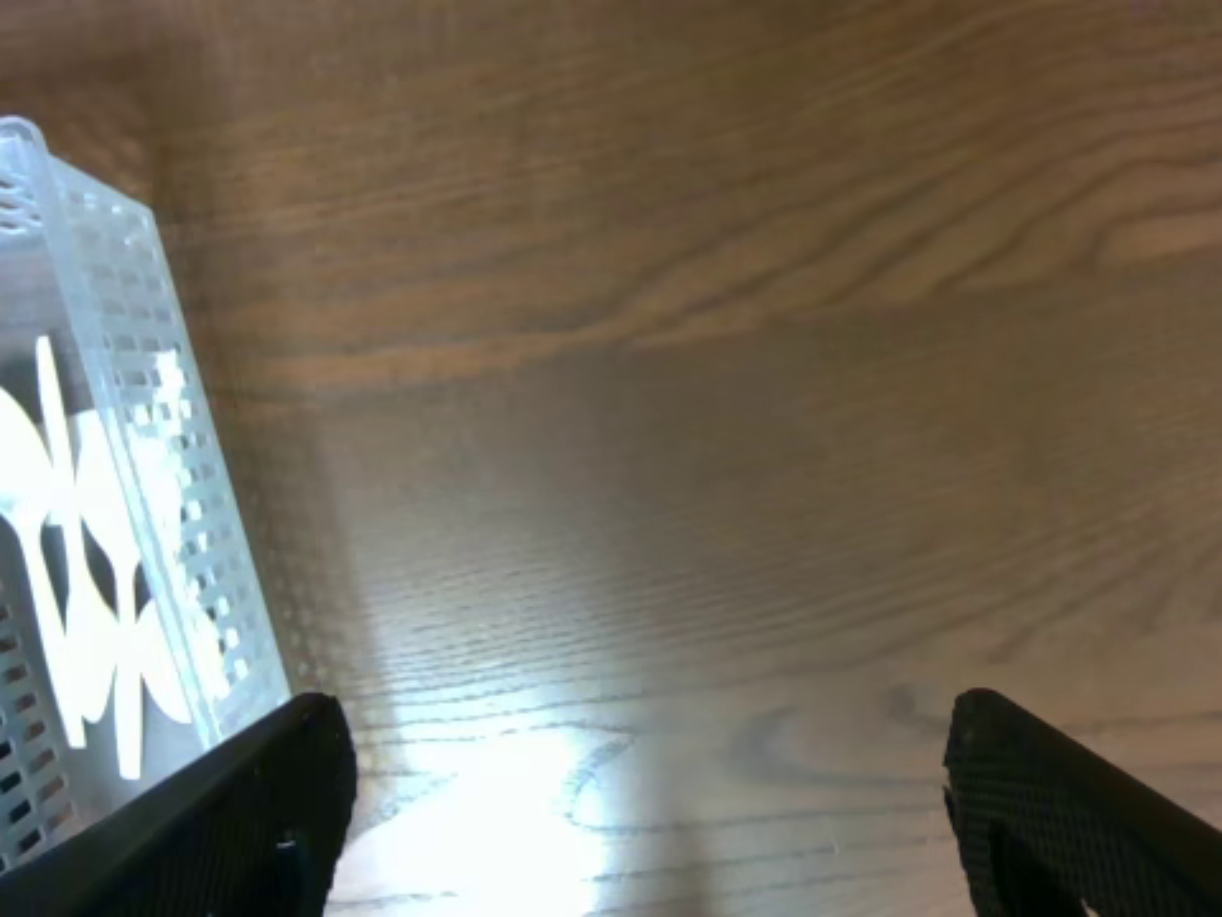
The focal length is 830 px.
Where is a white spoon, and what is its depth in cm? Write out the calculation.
Position in the image: (90, 472)
Edges: (90, 412), (142, 744)
Size in pixels = √((142 - 90)² + (744 - 412)²) = 336 px
Real size ≈ 15.2 cm
Depth = focal length · real size / size in pixels = 830 · 15.2 / 336 = 37.5 cm
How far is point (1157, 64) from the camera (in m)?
0.372
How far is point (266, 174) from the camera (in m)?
0.360
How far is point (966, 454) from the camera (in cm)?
38.7
